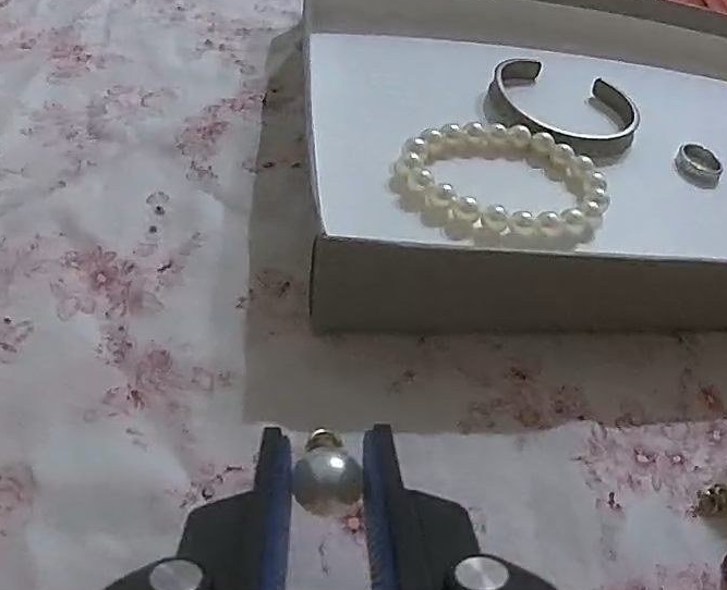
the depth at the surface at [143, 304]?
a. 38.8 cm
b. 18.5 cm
b. 18.5 cm

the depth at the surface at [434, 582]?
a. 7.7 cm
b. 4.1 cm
a. 7.7 cm

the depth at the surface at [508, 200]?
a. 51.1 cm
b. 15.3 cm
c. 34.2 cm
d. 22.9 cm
d. 22.9 cm

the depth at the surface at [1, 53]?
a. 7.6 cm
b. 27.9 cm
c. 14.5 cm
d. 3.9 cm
b. 27.9 cm

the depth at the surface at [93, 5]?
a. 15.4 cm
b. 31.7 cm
b. 31.7 cm

